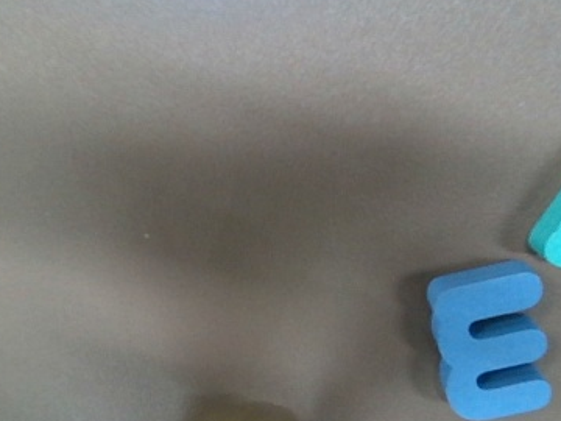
Q1. depth from camera for point (253, 315)
A: 9.4 inches
B: 3.1 inches
C: 5.4 inches
D: 1.7 inches
A1. C

Q2. Straight-line distance, point (253, 52) to point (285, 365)?
A: 2.8 inches
B: 5.2 inches
C: 18.9 inches
D: 10.0 inches
A2. A

Q3. What's the distance from my viewpoint to point (253, 52)?
A: 4.7 inches
B: 1.2 inches
C: 9.6 inches
D: 2.3 inches
A3. A

Q4. how far is it point (45, 339) to point (253, 315)
A: 1.0 inches
B: 3.8 inches
C: 1.9 inches
A4. C

